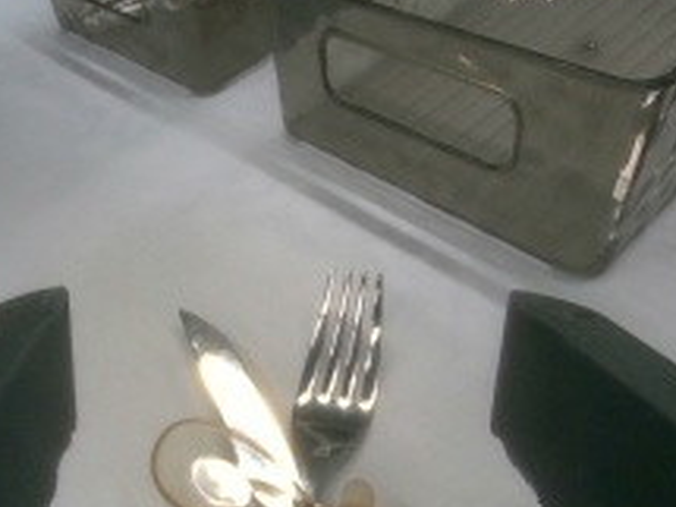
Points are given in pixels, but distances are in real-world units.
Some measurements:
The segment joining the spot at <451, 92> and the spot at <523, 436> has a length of 248 mm.
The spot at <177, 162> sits 310 mm from the camera.
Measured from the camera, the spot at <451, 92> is 327 mm away.
